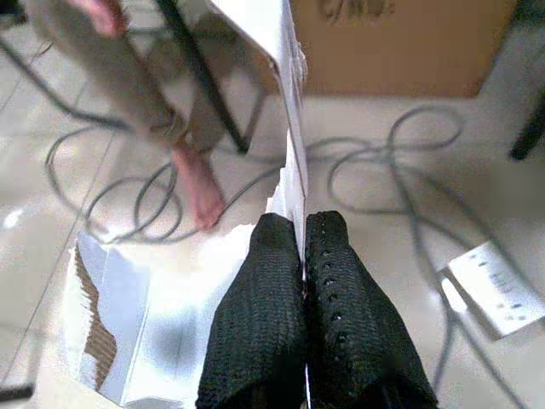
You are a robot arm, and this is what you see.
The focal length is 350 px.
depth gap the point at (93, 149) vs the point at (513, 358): 0.429 m
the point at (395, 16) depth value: 0.573 m
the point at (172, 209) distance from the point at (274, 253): 0.754 m
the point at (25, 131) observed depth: 1.050 m
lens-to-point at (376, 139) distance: 0.730 m
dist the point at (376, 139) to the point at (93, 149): 0.741 m
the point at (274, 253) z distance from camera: 0.071 m
